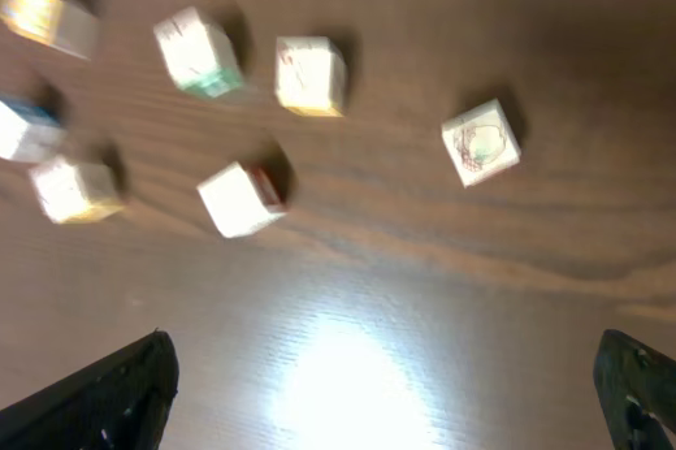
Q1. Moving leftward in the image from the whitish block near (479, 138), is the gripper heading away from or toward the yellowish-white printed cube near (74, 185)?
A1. toward

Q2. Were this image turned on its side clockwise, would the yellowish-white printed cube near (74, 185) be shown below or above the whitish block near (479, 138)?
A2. above

